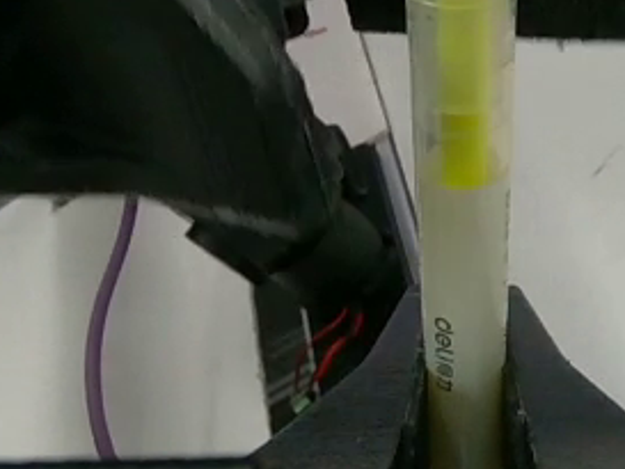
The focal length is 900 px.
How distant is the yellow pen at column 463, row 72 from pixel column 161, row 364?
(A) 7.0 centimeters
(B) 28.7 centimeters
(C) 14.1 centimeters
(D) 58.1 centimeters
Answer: (D)
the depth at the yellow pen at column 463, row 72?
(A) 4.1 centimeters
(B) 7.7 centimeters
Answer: (B)
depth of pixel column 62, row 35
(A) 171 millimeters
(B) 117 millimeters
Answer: (B)
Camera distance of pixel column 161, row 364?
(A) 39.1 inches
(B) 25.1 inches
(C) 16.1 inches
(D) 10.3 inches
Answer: (B)
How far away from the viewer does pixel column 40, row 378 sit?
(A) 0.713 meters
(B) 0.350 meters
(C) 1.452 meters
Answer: (A)
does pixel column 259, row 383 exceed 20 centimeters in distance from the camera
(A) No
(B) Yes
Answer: (B)
